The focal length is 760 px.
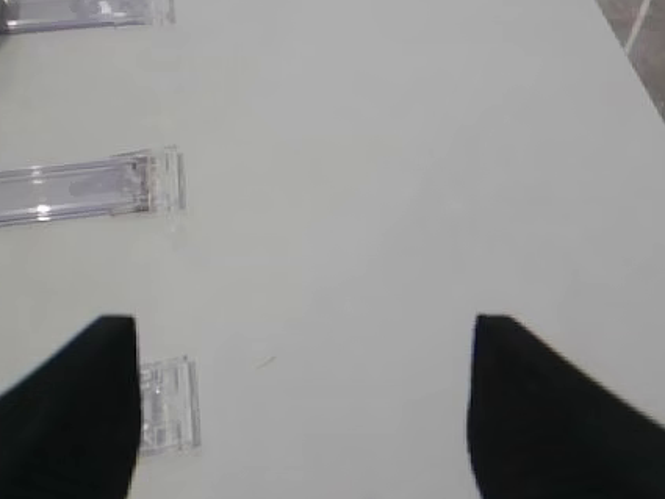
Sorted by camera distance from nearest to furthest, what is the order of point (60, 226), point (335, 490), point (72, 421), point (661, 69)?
point (72, 421), point (335, 490), point (60, 226), point (661, 69)

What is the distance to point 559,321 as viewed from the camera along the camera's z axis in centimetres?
37.0

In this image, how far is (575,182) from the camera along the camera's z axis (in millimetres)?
414

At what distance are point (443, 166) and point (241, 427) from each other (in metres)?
0.178

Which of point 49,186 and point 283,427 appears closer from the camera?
point 283,427

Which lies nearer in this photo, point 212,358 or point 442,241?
point 212,358

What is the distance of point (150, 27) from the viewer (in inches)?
18.43

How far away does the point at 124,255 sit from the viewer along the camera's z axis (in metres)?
0.380

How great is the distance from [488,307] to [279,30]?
0.722ft

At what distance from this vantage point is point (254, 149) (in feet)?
1.375

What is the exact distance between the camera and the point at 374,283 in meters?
0.377

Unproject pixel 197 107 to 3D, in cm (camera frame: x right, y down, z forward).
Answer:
(-7.8, -8.2, 43.4)

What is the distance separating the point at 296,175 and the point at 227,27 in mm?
125

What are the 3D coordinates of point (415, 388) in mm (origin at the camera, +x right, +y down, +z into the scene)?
(37, 62, 350)

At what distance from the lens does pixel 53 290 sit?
14.49 inches

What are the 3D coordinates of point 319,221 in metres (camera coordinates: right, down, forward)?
(-0.007, -0.015, 0.396)

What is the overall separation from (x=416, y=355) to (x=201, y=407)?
0.331 ft

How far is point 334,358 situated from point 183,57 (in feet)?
0.705

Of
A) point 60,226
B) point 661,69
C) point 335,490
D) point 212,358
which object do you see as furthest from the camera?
point 661,69

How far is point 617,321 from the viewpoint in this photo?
37.1cm

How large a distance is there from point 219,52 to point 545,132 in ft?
0.649

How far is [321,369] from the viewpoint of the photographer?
0.353 metres

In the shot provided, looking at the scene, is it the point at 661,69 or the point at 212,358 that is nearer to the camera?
the point at 212,358
